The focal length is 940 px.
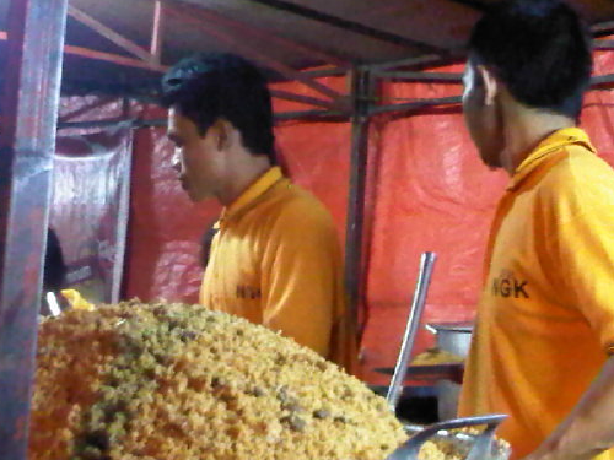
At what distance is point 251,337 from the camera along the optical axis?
4.00 feet

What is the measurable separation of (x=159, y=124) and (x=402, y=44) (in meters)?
2.08

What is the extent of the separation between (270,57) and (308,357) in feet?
14.6

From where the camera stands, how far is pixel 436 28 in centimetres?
468

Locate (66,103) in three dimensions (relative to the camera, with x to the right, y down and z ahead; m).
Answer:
(-1.88, -0.99, 7.24)

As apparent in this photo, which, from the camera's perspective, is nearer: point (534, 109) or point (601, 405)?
point (601, 405)

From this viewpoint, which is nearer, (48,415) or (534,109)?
(48,415)

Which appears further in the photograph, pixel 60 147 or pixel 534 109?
pixel 60 147

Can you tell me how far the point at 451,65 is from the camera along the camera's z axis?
508 centimetres

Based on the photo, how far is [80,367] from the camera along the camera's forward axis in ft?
3.48

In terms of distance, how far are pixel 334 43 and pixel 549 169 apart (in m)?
3.53

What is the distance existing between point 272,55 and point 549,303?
4.08 m

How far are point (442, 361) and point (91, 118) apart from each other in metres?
4.09

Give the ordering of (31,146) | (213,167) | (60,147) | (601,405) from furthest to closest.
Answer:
(60,147) → (213,167) → (601,405) → (31,146)

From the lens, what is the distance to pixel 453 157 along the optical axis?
4956 millimetres

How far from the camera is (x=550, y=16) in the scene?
5.97 ft

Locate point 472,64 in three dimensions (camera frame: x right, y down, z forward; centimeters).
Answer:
(32, -32, 188)

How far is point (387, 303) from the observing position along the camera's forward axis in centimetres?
523

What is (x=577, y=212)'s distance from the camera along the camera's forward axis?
164cm

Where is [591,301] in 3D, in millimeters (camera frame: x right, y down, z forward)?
(463, 118, 1584)

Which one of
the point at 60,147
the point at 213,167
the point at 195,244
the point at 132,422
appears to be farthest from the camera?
the point at 60,147

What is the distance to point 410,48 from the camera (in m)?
4.95

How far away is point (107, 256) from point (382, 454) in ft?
18.1
